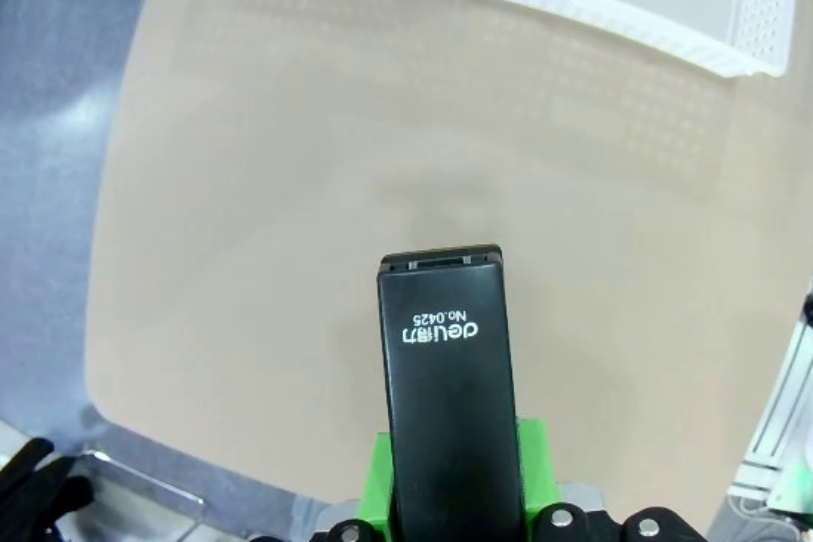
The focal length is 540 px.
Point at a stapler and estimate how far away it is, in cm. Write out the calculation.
Location: (447, 450)
Edge pixels: (392, 453), (517, 443)
Span in the image = sqrt((517 - 392)**2 + (453 - 443)**2) = 125 px
Real span ~ 2.8 cm
Depth = focal length * real span / span in the image = 540 * 2.8 / 125 = 12.1 cm
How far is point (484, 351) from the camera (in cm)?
11.5
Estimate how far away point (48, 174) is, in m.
1.36
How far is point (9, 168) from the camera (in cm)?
137.8
